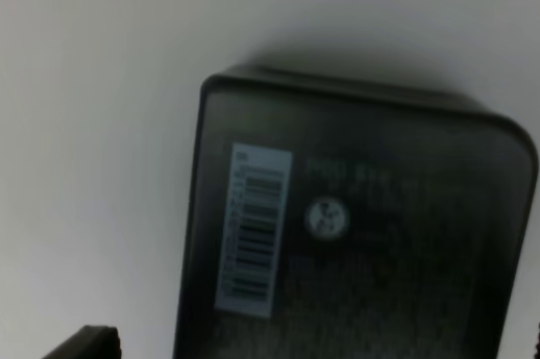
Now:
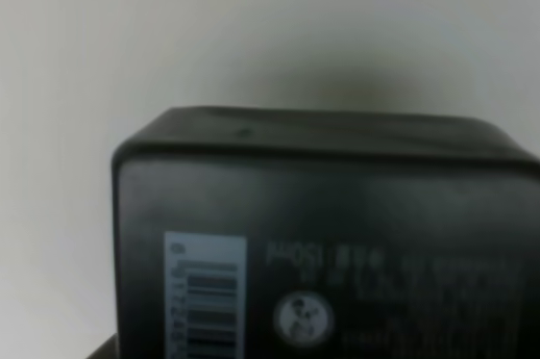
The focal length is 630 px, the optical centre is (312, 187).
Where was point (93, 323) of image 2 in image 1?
[142, 251]
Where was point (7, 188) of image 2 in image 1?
[65, 122]
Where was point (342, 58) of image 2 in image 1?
out of view
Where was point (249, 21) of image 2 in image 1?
out of view
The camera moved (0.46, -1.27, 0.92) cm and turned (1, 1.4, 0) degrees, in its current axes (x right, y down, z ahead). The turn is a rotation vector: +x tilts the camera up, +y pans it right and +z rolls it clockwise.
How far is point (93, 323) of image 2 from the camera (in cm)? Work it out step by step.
Same point in image 1: (142, 251)
Lens distortion: small
Corrected for the turn = (142, 251) rotated by (-1, -1.4, 0) degrees = (125, 263)
Shift in y = 263 − 323 = -60 px
Pixels from centre = 263 − 187 = 76 px
Depth = (focal length × move down − pixels from centre × move ahead) ÷ shift = (630 × (-1.27) − 76 × 0.92) ÷ (-60) = (-800.1 − 69.92) ÷ (-60) = -870.02 ÷ (-60) = 14.5 cm
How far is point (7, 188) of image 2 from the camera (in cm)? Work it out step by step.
Same point in image 1: (65, 122)
Lens distortion: small
Corrected for the turn = (65, 122) rotated by (-1, -1.4, 0) degrees = (47, 133)
Shift in y = 133 − 188 = -55 px
Pixels from centre = 133 − 187 = -54 px
Depth = (focal length × move down − pixels from centre × move ahead) ÷ shift = (630 × (-1.27) − (-54) × 0.92) ÷ (-55) = (-800.1 − (-49.68)) ÷ (-55) = -750.42 ÷ (-55) = 13.6 cm
